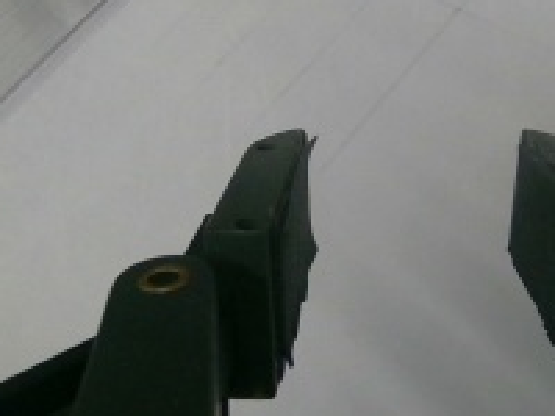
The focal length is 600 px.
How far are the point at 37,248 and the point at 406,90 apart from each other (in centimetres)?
13.0

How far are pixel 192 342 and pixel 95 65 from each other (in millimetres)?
195

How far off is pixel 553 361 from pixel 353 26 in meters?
0.13

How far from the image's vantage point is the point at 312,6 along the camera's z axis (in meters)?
0.21

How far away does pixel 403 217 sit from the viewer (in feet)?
0.55

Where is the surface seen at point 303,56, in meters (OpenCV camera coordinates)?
(0.010, -0.052, 0.205)

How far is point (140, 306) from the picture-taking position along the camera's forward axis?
72mm

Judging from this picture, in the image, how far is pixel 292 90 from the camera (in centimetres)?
20.1

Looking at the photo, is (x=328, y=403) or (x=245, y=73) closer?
(x=328, y=403)

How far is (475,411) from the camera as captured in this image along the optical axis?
142mm

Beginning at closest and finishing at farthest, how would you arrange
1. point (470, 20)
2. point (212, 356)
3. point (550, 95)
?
point (212, 356)
point (550, 95)
point (470, 20)

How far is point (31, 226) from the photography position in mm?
215

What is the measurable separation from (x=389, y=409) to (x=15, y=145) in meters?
0.17

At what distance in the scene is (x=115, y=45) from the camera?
0.24 metres

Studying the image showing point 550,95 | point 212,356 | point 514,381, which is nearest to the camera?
point 212,356

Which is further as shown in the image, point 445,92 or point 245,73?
point 245,73

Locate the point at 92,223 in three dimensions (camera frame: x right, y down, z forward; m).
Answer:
(-0.059, 0.004, 0.206)

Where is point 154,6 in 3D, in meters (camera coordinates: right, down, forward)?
(-0.048, -0.080, 0.242)

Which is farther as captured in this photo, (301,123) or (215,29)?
(215,29)

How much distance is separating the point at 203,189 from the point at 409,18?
0.293 ft

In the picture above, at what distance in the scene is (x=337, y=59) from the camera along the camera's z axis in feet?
0.66

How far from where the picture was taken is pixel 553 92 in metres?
0.17

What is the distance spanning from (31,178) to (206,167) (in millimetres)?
67
